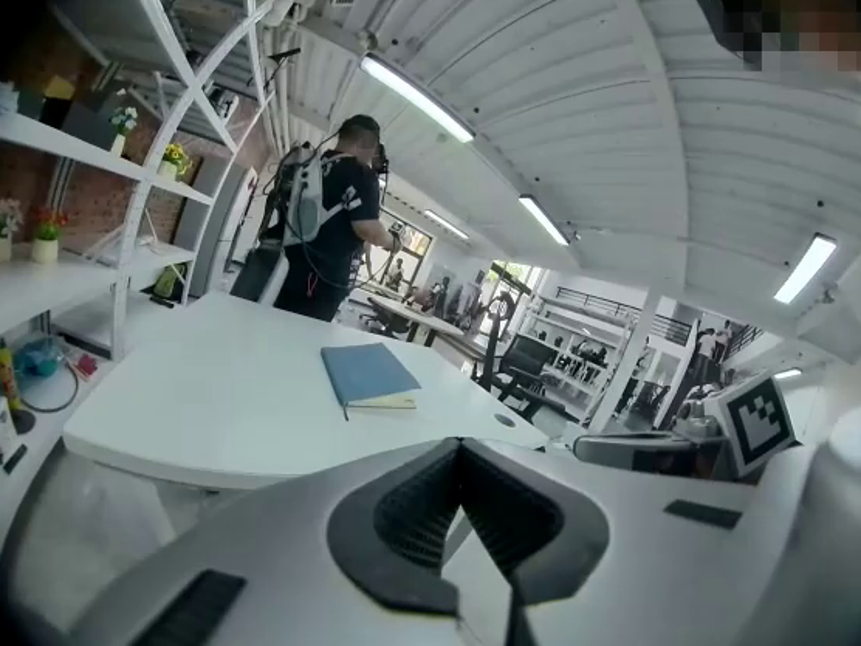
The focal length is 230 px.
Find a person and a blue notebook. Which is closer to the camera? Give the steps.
Person: at (335, 222), depth ≈ 88.0 cm
Blue notebook: at (367, 375), depth ≈ 42.8 cm
Comparison: 42.8 < 88.0
Closer to the camera: blue notebook
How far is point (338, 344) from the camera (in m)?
0.581
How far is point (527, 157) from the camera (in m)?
2.292
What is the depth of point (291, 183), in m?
0.755
